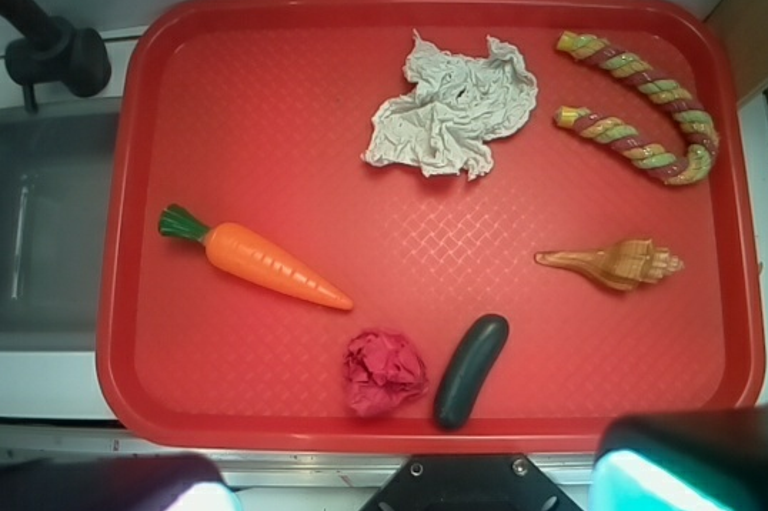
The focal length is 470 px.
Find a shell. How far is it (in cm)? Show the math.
Position in the image: (620, 264)
Endpoints: (607, 247), (613, 289)
Size in pixels = sqrt((613 - 607)^2 + (289 - 247)^2) = 42 px
True size: about 2.6 cm
Distance = focal length * true size / size in pixels = 470 * 2.6 / 42 = 29.1 cm
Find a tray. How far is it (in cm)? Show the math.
Position in the image: (189, 89)
Endpoints: (109, 221), (750, 221)
Size in pixels = 750 - 109 = 641 px
True size: about 40.3 cm
Distance = focal length * true size / size in pixels = 470 * 40.3 / 641 = 29.5 cm
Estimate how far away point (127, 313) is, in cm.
28.4
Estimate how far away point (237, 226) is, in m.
0.28
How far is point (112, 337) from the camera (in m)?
0.27
